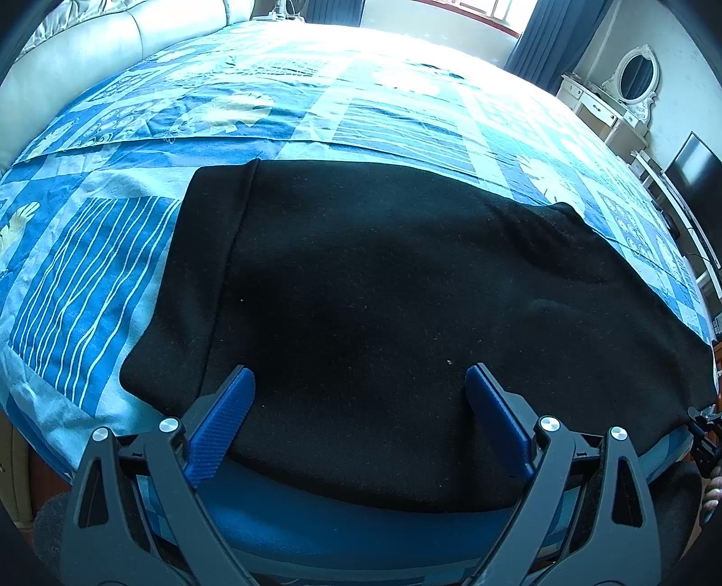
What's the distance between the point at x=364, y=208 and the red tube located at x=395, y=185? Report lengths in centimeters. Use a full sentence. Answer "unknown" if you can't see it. unknown
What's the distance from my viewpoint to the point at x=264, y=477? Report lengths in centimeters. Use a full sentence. The z-distance from the camera to the point at x=264, y=477 is 9.2 cm.
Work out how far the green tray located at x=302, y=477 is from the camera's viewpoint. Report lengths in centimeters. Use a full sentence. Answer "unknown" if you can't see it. unknown
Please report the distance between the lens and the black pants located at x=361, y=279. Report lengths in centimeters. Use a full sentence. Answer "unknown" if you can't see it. The z-distance from the camera to the black pants located at x=361, y=279 is 12.5 cm.
